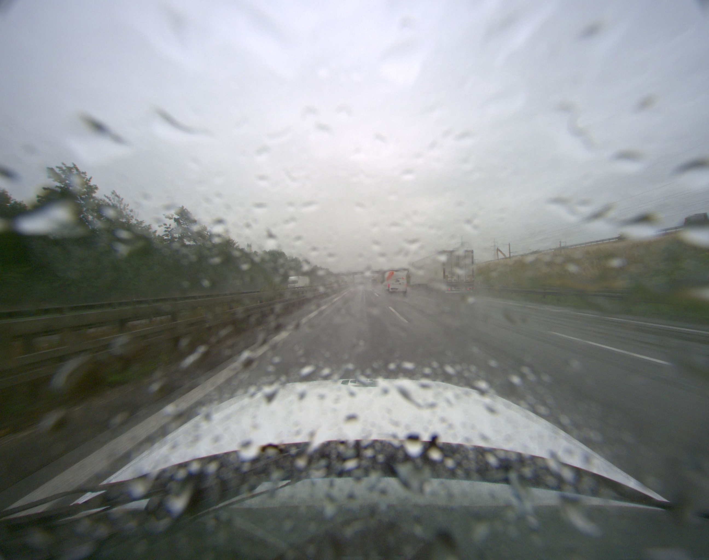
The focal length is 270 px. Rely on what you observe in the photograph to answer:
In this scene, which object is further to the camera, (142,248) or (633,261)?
(142,248)

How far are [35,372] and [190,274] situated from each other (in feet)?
162

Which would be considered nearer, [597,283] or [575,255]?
[597,283]

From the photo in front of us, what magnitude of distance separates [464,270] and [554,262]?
1232 cm

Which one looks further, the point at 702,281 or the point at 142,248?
the point at 142,248

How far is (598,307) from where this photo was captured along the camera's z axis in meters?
13.6

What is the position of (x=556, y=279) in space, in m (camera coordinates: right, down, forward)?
(16.08, 0.13, 21.66)

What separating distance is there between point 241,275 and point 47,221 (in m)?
38.4

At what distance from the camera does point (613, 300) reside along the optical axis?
13.5 m

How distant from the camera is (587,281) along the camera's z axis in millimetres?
18497

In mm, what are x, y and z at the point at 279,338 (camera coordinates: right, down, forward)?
(-2201, 1624, 7269)

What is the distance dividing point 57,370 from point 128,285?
38411mm

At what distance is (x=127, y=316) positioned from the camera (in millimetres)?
4752

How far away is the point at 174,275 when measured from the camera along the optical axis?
132ft

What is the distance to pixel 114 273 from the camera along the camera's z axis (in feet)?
99.2

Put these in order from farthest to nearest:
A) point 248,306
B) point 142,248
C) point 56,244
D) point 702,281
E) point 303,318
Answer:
point 142,248
point 56,244
point 702,281
point 303,318
point 248,306

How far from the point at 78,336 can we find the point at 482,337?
2028 centimetres

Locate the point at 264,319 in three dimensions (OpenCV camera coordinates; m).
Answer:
(-3.85, 1.66, 10.78)

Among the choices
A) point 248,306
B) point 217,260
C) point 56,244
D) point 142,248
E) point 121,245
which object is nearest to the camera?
point 248,306

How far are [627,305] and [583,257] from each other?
44.2 ft

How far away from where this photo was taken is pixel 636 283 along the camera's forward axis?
15201 millimetres

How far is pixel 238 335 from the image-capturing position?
311 inches

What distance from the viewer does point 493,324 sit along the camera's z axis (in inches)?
821
